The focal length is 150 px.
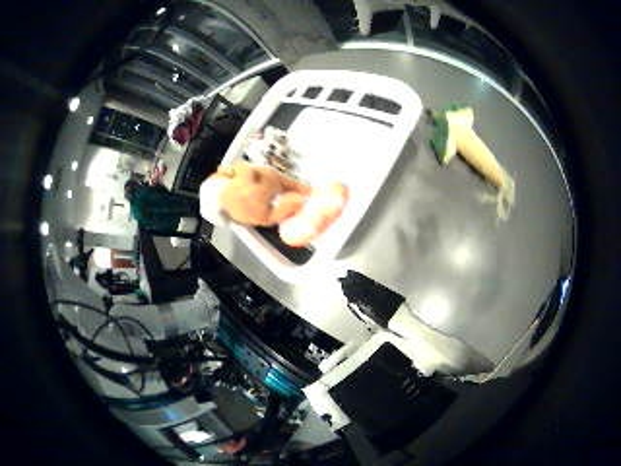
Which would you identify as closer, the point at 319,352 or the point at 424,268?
the point at 424,268

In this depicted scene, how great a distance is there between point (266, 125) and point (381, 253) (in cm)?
38.5

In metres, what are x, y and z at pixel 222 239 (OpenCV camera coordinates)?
(-0.299, 0.037, 0.469)

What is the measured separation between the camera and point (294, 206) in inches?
8.03

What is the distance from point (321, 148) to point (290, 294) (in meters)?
0.352

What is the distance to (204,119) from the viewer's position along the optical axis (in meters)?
0.880

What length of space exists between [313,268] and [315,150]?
27.0 centimetres

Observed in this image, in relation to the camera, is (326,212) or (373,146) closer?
(326,212)

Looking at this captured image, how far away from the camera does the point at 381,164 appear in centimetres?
15.6

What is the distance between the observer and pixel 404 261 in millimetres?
238

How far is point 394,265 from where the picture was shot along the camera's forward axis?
0.245 m

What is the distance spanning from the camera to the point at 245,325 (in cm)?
32.2

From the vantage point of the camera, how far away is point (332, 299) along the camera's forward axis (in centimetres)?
28.9

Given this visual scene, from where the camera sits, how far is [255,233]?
25.3cm

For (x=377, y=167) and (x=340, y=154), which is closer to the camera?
(x=377, y=167)

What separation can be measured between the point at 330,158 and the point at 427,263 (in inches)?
11.41

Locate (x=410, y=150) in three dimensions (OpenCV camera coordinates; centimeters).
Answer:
(21.7, -16.6, 24.3)

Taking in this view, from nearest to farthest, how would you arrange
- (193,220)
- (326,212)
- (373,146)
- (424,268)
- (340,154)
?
(326,212) → (424,268) → (373,146) → (340,154) → (193,220)

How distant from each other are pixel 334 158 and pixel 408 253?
24.5 centimetres

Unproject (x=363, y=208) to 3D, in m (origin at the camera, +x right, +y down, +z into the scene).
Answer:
(0.066, -0.024, 0.164)

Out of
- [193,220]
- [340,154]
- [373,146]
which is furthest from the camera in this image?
[193,220]

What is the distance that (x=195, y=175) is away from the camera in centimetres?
200.9

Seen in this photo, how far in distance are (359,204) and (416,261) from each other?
17.7 cm
